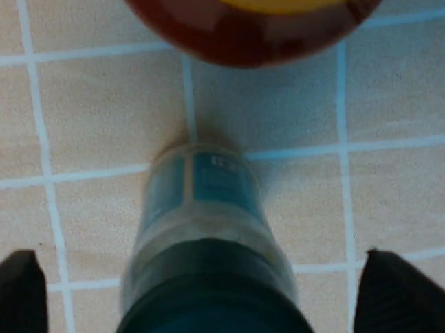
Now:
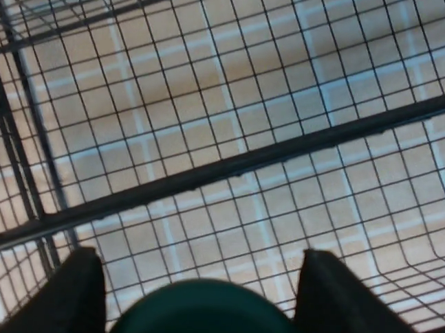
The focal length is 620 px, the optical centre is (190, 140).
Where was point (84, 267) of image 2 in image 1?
on the gripper
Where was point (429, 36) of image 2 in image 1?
out of view
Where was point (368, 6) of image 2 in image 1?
out of view
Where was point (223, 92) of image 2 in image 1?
out of view
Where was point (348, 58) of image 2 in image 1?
out of view
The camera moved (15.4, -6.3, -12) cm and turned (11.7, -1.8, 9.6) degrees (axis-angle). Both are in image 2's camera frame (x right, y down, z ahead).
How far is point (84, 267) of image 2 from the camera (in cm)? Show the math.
In image 1: it moves with the camera, so can't triangulate
Estimated depth ≈ 10.4 cm
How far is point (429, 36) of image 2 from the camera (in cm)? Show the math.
In image 1: out of view, so can't triangulate
Estimated depth ≈ 31.7 cm
